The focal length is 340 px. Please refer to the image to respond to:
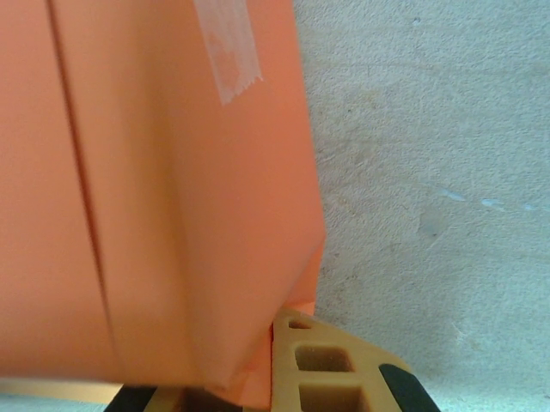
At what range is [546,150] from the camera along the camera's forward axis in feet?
0.261

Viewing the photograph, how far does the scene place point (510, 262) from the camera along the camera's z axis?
3.35 inches

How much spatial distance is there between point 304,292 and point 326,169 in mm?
35

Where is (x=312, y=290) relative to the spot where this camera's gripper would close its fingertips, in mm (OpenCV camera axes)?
(11, -9, 4)

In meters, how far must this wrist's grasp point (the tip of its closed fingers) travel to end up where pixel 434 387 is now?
0.048

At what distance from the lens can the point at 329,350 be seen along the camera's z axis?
0.237 ft

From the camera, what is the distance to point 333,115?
9.0 centimetres

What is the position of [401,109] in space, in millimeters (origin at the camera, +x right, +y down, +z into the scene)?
(33, -24, 86)

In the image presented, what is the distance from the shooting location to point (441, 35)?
8.1cm

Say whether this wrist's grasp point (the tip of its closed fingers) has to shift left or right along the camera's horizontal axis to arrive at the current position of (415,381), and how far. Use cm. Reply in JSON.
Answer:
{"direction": "right", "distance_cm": 2.4}

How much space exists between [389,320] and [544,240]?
4.3cm

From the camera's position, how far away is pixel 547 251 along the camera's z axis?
0.083m

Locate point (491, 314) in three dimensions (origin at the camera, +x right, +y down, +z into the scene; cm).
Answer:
(5.7, 2.9, 8.8)

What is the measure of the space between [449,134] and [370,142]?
0.019m

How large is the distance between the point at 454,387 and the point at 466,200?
0.052m

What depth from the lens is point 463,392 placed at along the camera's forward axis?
0.093m

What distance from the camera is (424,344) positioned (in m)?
0.093

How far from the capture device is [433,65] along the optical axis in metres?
0.083

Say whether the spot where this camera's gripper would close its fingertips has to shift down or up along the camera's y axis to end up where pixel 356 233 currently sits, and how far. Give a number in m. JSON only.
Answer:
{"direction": "up", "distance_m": 0.026}

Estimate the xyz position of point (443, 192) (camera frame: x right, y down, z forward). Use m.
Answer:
(0.044, -0.003, 0.086)
